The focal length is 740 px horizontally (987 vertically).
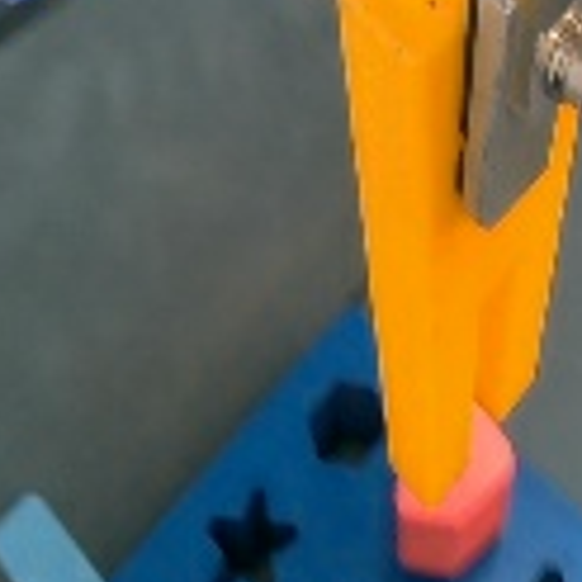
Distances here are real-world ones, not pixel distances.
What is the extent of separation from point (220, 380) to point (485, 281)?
298 mm

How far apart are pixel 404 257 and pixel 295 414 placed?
0.259 metres

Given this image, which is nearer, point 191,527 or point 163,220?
point 191,527

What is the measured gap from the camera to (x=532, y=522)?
1.162ft

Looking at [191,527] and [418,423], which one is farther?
[191,527]

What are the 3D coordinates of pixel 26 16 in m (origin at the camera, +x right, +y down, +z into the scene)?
(-0.140, -0.111, 0.418)

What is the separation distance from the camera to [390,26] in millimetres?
118

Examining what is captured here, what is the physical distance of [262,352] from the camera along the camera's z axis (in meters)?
0.465

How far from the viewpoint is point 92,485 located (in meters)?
0.421

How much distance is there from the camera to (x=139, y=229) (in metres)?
0.433

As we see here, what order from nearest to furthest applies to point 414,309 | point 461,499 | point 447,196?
1. point 447,196
2. point 414,309
3. point 461,499

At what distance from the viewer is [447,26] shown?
0.382 feet

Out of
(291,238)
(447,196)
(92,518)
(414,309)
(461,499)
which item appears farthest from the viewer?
(291,238)

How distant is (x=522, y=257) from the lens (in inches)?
7.15

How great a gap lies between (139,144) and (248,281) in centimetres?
8.7

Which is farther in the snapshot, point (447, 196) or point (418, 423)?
point (418, 423)

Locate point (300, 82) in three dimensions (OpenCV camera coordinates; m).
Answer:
(0.007, -0.101, 0.480)

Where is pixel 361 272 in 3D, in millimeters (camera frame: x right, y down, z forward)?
(48, -10, 497)

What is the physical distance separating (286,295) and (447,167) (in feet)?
1.112

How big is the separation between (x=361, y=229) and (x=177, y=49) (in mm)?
145

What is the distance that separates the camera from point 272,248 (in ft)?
1.537

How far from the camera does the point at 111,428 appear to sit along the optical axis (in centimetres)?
42.5

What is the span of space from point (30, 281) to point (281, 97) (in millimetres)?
169
